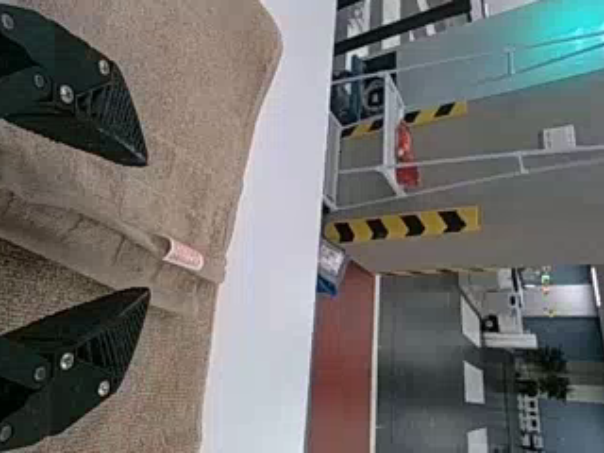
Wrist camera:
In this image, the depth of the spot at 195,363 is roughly 0.25 metres.
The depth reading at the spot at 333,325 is 2.42 metres.
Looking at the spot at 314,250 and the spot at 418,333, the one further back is the spot at 418,333.
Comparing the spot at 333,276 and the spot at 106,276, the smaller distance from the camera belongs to the spot at 106,276.
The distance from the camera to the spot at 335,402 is 2.36 metres.
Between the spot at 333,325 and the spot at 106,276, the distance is 2.30 metres.
